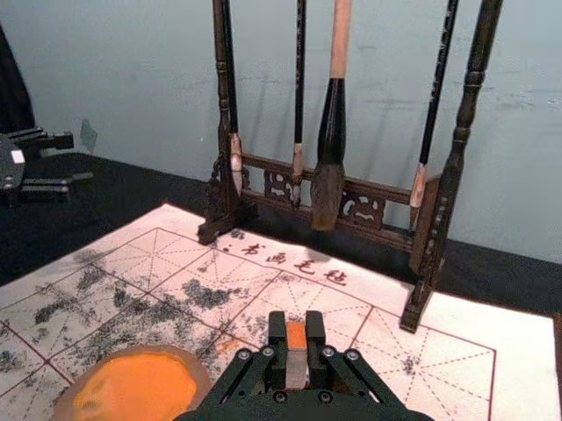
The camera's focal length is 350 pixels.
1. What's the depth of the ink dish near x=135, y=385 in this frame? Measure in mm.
About 238 mm
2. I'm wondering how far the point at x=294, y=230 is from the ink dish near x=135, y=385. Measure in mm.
About 264 mm
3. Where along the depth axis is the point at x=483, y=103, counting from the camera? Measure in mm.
About 361 mm
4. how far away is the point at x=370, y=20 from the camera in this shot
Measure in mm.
About 389 mm
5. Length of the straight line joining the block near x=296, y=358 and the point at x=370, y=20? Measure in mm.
About 382 mm
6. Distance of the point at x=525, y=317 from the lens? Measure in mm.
About 302 mm
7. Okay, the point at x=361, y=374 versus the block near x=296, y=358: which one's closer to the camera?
The point at x=361, y=374
